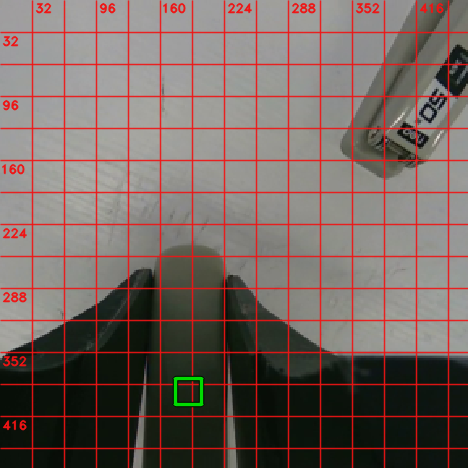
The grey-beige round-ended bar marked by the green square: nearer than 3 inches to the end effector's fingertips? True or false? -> true
